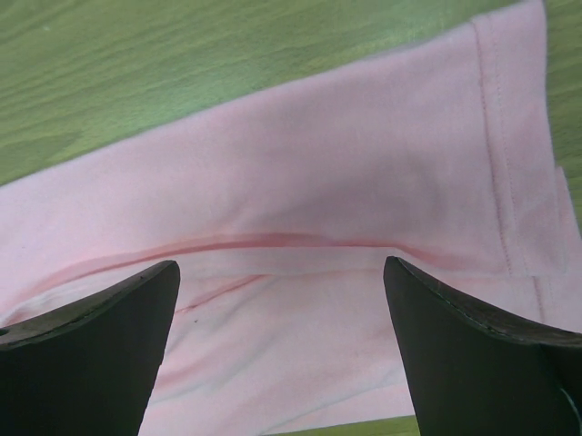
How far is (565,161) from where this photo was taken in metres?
0.161

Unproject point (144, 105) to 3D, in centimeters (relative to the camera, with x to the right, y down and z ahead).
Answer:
(-7.8, -6.0, 18.8)

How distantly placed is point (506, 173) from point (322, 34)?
10.7cm

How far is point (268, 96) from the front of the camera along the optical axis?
175 mm

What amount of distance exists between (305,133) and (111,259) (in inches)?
5.63

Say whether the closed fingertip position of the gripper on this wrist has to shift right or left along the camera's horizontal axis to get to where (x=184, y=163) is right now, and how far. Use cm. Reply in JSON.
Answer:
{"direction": "left", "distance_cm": 5.3}

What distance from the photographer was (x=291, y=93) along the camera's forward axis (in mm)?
173

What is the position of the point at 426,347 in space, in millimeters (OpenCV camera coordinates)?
(39, 37, 104)

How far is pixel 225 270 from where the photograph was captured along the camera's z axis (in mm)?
210

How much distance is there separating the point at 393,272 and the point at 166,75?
0.145 metres

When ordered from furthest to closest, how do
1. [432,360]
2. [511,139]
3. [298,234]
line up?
[298,234]
[511,139]
[432,360]

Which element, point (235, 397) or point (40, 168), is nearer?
point (40, 168)

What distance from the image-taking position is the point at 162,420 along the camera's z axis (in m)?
0.257

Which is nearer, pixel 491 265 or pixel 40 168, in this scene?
pixel 491 265

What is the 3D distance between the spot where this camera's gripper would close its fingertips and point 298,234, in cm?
4.8

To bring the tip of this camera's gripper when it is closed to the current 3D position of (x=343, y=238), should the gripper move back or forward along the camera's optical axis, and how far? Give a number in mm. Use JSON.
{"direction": "forward", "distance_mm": 42}

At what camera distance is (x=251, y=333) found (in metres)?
0.221

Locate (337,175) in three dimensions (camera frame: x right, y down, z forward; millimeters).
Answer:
(23, -23, 182)

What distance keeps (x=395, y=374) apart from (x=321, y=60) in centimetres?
17.8

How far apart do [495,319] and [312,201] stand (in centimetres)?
11.7

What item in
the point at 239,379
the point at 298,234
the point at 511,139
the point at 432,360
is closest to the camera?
the point at 432,360

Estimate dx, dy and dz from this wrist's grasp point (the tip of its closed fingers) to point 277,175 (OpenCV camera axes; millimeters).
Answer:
(-3, -42, 38)

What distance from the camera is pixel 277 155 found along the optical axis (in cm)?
18.4

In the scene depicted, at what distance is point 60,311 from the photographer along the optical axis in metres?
0.091

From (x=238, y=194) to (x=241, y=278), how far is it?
0.050 m

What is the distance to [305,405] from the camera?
0.756 ft
